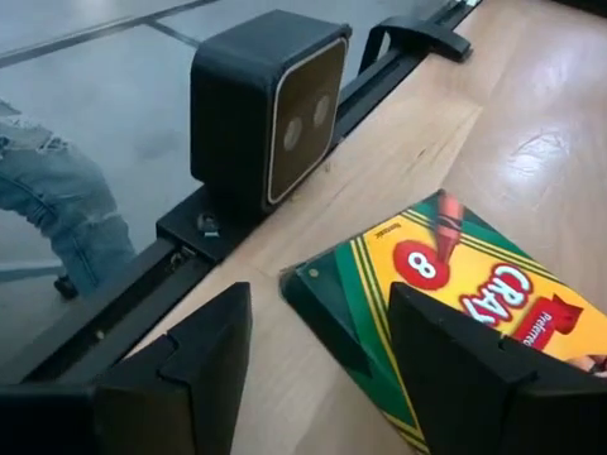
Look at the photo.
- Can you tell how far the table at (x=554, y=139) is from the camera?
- It's roughly 169 mm from the lens.
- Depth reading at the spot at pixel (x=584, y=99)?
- 198 mm.
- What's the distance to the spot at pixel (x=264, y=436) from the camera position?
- That's 75 mm.
